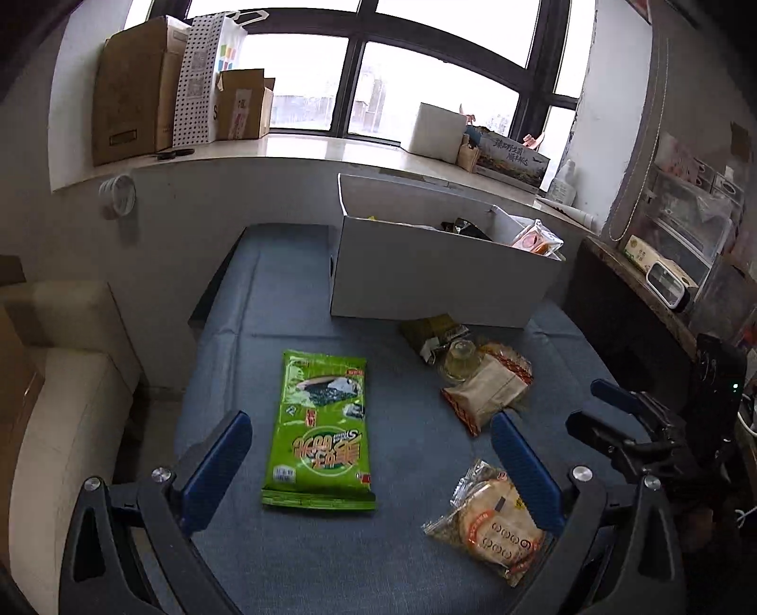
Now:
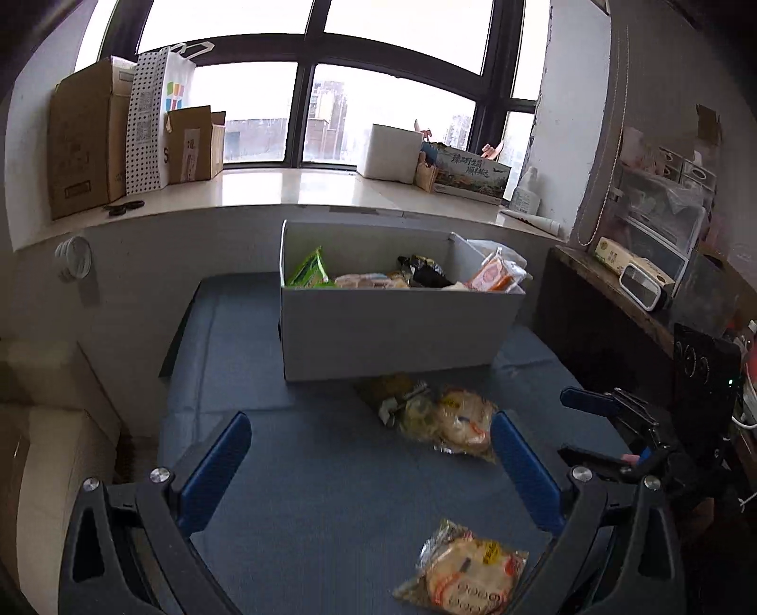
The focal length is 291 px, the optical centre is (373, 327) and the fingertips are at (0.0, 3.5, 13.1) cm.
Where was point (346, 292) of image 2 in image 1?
[400, 226]
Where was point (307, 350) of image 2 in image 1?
[357, 284]
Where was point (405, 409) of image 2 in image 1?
[448, 349]
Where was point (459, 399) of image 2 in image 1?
[496, 349]
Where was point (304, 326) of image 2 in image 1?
[360, 256]
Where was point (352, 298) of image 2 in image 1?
[405, 233]
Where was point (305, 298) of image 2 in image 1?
[363, 227]
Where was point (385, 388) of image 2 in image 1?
[431, 326]
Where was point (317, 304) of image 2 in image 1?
[373, 234]
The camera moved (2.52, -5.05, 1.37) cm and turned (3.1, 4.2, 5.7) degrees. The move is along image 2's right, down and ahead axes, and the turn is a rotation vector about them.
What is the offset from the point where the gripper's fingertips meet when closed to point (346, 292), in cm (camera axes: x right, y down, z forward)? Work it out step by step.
Match in image 1: (400, 226)
Lens distortion: too large to triangulate
Estimated depth ~ 26.0 cm
Right of the camera = (x - centre x) * depth / focal length = (346 - 373) * 26.0 / 291 = -2.4 cm
Down from the camera = (y - centre y) * depth / focal length = (292 - 327) * 26.0 / 291 = -3.1 cm
Offset = (right, down, depth) - fingertips = (-2.4, -3.1, 26.0) - (0.0, 3.5, 13.1) = (-2.4, -6.6, 12.9) cm
Between the fingers? no
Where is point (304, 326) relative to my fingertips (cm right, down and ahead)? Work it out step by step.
Match in image 1: (360, 256)
Lens distortion: small
Without the rotation = (360, 256) rotated by (-3.1, -4.2, -5.7) degrees = (333, 275)
Disparity in y = 275 - 326 = -51 px
Pixels from centre = 275 - 327 = -52 px
Depth = (focal length * move down - pixels from centre * move ahead) / disparity = (291 * (-5.05) - (-52) * 1.37) / (-51) = (-1469.55 - (-71.24)) / (-51) = -1398.31 / (-51) = 27.4 cm
Right of the camera = (x - centre x) * depth / focal length = (304 - 373) * 27.4 / 291 = -6.5 cm
Down from the camera = (y - centre y) * depth / focal length = (326 - 327) * 27.4 / 291 = -0.1 cm
Offset = (right, down, depth) - fingertips = (-6.5, -0.1, 27.4) - (0.0, 3.5, 13.1) = (-6.5, -3.6, 14.3) cm
Between the fingers? no
